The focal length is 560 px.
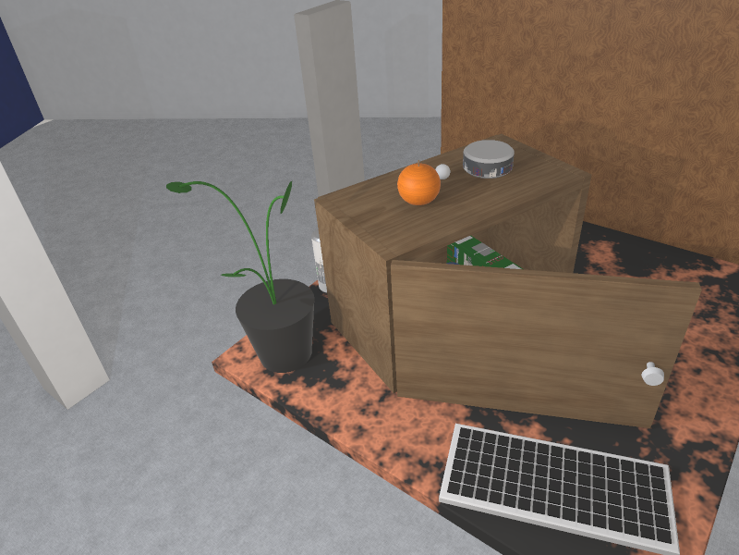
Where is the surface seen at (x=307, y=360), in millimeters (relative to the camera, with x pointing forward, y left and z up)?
(1014, 112, -148)

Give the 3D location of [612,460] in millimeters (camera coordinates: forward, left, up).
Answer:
(800, -345, -259)

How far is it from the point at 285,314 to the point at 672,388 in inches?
25.24

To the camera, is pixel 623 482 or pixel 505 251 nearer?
pixel 623 482

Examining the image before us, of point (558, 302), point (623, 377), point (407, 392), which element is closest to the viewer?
point (558, 302)

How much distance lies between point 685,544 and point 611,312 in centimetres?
30.6

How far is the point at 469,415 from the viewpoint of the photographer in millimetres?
899

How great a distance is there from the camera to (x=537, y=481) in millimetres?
782

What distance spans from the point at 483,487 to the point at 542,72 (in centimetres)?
86.9

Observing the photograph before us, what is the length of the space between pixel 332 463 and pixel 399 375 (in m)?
1.151

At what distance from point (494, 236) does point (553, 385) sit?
17.06 inches

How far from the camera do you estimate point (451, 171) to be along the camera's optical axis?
0.981 m

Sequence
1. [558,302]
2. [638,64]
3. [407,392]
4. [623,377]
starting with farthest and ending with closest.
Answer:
[638,64], [407,392], [623,377], [558,302]

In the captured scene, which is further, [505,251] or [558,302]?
[505,251]

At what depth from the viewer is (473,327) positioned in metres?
0.810

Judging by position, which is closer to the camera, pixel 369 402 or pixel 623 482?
pixel 623 482

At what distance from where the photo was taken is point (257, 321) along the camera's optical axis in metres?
0.929

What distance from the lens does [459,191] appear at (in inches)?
36.30

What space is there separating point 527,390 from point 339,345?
0.353 meters

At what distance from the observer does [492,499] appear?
2.510 ft

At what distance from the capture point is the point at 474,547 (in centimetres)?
167.5

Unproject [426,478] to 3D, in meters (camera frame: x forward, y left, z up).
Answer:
(0.815, -0.082, -0.290)

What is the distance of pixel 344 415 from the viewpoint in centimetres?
91.5
